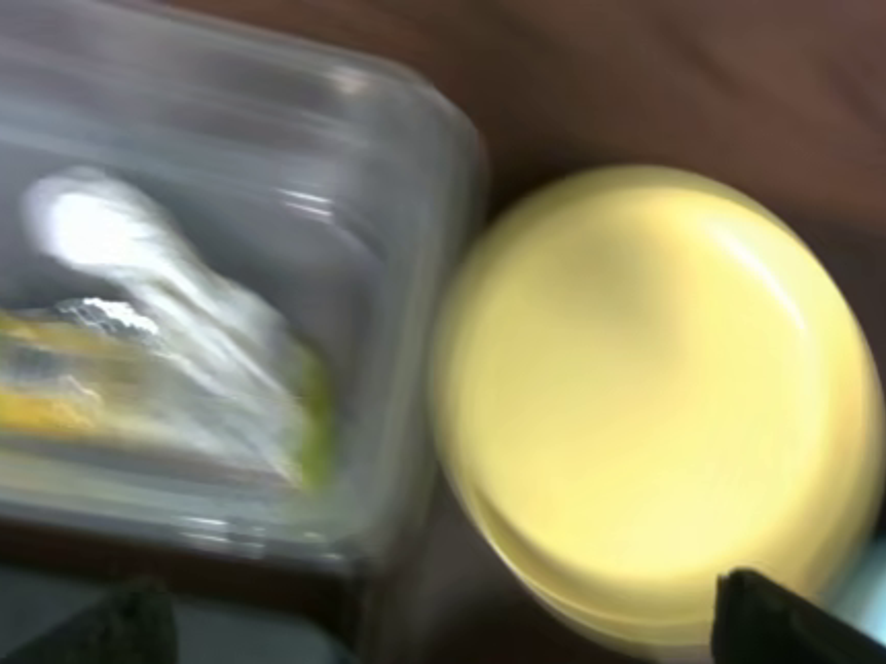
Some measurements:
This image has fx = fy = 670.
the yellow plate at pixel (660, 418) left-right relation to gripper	right
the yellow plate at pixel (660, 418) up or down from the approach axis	down
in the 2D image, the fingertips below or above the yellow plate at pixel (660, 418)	below
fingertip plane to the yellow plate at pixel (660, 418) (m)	0.178
